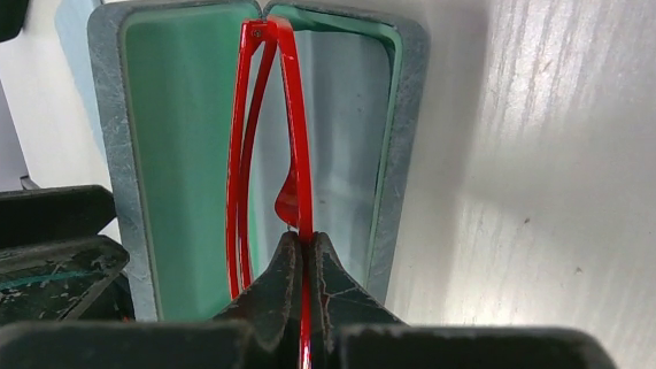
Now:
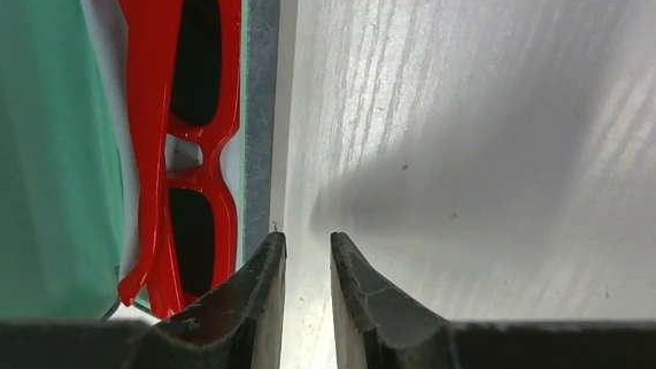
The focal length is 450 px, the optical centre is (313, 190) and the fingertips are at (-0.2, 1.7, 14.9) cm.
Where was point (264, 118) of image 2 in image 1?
[397, 193]
